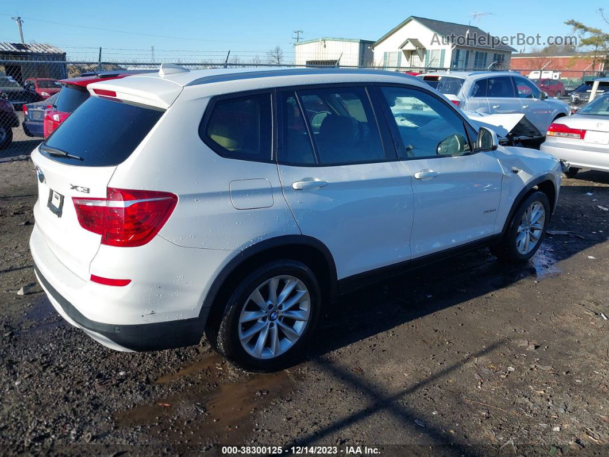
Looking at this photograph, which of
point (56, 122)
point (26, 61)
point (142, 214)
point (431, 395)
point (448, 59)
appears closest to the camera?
point (142, 214)

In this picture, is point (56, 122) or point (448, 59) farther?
point (448, 59)

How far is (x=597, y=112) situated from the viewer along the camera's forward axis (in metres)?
8.36

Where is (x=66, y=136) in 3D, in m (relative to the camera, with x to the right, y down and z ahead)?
(-1.53, -0.59, 3.10)

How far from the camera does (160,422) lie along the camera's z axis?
108 inches

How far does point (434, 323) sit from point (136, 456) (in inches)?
96.4

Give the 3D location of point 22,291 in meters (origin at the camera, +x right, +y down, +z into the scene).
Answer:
(-2.47, 0.55, 4.21)

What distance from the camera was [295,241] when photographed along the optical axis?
3.04 metres

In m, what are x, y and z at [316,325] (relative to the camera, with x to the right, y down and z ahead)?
(0.09, 0.71, 3.49)

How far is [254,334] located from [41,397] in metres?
1.33

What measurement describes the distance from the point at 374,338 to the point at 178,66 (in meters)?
2.47

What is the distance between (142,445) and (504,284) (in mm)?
3629

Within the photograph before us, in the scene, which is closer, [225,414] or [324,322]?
[225,414]

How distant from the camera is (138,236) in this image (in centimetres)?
254

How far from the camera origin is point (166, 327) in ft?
8.89

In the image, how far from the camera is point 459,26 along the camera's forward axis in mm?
41969

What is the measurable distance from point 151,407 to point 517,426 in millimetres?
2156

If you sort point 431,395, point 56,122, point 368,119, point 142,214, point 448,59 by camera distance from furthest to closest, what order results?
point 448,59, point 56,122, point 368,119, point 431,395, point 142,214

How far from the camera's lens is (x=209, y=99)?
284 cm

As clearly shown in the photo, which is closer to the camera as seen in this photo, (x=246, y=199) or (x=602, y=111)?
(x=246, y=199)

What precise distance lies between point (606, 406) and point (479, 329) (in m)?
1.06

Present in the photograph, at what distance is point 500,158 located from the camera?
14.7 ft

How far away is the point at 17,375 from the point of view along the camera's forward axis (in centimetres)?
311
